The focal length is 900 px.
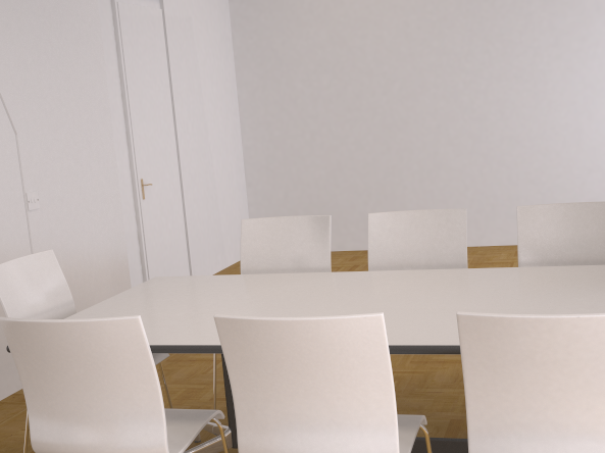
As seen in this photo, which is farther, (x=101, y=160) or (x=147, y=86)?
(x=147, y=86)

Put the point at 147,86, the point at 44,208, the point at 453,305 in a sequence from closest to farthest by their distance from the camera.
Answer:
the point at 453,305 < the point at 44,208 < the point at 147,86

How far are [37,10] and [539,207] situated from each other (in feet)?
10.7

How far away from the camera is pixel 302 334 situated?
7.80 feet

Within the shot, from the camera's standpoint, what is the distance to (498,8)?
8.30 m

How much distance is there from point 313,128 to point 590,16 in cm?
272

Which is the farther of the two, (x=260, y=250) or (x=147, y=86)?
(x=147, y=86)

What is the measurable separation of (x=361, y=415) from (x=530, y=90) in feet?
21.0

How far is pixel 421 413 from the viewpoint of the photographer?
423cm

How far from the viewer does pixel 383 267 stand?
4.36 metres

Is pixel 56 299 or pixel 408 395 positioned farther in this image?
pixel 408 395

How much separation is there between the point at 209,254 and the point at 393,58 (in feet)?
8.32

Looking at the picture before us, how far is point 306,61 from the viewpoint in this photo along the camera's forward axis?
8.88 metres

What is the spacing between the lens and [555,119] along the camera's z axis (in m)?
8.30

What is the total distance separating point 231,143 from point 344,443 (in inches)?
262

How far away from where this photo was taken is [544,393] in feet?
7.48

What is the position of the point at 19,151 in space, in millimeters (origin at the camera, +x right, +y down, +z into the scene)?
(-1651, -438, 5265)

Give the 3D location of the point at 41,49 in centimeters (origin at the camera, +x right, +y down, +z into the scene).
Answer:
(-160, -108, 553)

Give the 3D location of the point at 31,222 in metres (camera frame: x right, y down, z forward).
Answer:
(-1.61, -0.02, 5.34)

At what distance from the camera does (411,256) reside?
433cm

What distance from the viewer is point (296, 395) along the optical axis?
248cm

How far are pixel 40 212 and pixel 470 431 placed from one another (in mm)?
3710

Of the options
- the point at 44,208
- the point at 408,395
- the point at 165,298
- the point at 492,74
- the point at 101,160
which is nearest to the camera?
the point at 165,298
